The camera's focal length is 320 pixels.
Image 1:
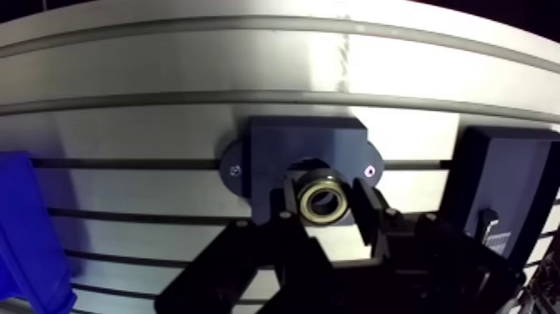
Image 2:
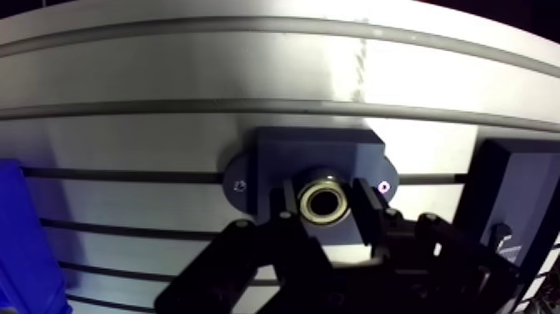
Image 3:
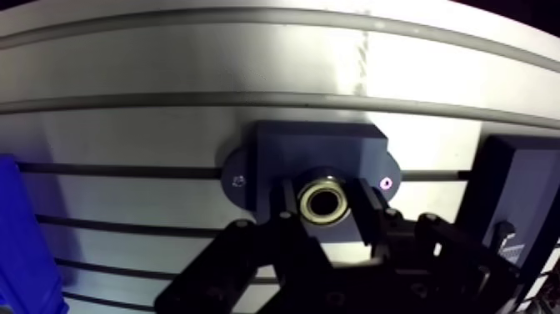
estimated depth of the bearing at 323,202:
185 mm
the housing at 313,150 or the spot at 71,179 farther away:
the spot at 71,179
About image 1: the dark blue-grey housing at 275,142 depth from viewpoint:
199 mm
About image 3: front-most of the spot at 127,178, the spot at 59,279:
the spot at 127,178
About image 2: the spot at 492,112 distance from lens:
195 mm
